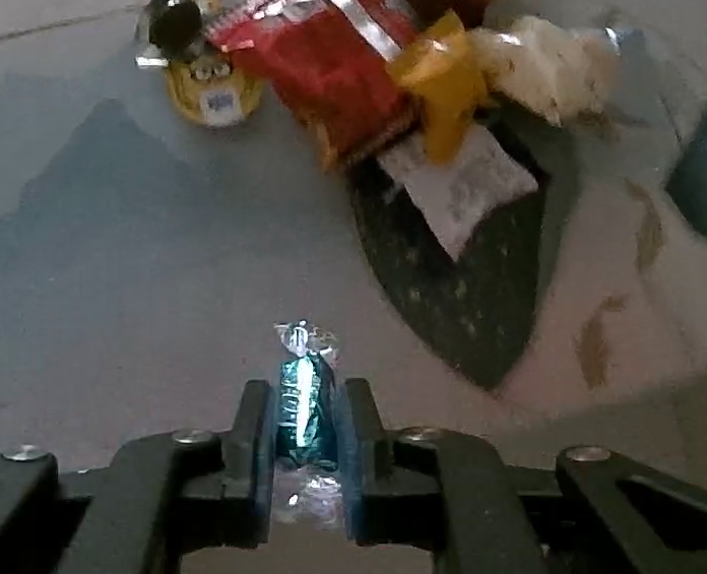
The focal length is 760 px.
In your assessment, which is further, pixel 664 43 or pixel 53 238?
pixel 664 43

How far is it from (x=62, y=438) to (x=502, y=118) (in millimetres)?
267

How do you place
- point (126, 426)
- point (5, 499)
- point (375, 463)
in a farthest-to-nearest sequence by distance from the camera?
point (126, 426)
point (375, 463)
point (5, 499)

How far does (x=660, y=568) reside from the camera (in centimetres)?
6.8

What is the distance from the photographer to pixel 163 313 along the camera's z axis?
1.100 ft

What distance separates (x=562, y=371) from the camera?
0.353 metres

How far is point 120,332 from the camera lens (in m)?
0.330

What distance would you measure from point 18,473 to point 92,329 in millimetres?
248

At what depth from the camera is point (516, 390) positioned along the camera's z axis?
347 mm

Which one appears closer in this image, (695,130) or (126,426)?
(126,426)

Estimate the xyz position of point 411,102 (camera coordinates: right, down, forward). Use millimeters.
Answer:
(28, -87, 352)

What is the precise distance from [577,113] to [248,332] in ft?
0.690

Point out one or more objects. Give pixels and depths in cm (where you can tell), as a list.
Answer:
- small teal-wrapped candy (303, 394)
- orange-yellow wrapper (445, 74): 33.2 cm
- yellow packet (201, 69): 35.8 cm
- red packet (323, 49): 34.8 cm

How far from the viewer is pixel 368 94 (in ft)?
1.137

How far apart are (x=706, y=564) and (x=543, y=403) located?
0.287m

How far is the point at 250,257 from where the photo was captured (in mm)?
348

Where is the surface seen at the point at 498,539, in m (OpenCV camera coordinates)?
(0.015, 0.027, 0.077)

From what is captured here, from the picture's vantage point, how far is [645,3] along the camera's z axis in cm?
42.2
